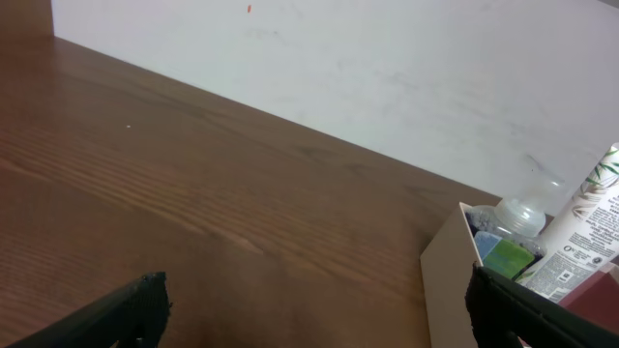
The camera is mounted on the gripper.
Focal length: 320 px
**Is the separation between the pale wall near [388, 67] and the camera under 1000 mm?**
yes

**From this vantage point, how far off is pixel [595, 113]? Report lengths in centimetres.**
about 53.7 cm

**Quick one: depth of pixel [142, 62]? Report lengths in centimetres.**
about 59.6 cm

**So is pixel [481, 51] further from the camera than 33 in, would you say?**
no

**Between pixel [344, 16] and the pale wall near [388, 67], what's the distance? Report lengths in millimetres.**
about 111 mm

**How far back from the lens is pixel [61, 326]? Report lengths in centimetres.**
about 6.1 cm

